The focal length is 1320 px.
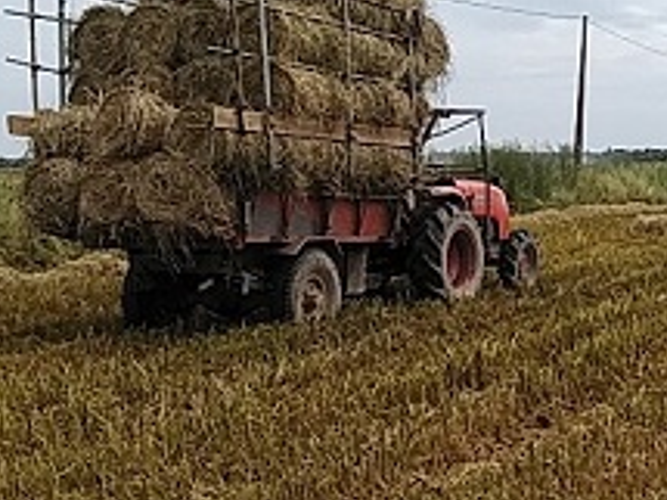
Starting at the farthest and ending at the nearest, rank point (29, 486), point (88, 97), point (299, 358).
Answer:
1. point (88, 97)
2. point (299, 358)
3. point (29, 486)

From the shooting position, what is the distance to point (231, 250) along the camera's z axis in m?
10.6

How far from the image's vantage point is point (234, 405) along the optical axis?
780 centimetres

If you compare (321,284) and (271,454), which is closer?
(271,454)

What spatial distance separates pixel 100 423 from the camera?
24.5ft

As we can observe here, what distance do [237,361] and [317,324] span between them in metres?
1.67

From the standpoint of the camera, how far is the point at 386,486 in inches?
247

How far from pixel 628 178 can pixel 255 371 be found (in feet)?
83.7

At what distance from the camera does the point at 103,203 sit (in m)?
10.1

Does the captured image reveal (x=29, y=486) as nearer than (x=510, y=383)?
Yes

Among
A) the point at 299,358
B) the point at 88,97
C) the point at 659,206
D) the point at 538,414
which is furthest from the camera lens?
the point at 659,206

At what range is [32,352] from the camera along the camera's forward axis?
9.85 metres

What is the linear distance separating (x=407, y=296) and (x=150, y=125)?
3933mm

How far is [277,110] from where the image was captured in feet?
33.9

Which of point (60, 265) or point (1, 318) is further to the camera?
point (60, 265)

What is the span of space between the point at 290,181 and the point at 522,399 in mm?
3138

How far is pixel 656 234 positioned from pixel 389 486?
49.7 ft

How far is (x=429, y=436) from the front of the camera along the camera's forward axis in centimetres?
707

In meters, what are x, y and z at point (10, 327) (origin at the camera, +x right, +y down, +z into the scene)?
(-2.62, 0.62, 11.57)

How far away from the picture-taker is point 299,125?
10.5m

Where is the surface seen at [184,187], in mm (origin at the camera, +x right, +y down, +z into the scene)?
(-1062, -463, 9938)

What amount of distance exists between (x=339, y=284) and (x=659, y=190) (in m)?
23.6

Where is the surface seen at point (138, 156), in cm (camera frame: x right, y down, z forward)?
(-142, -70, 1012)
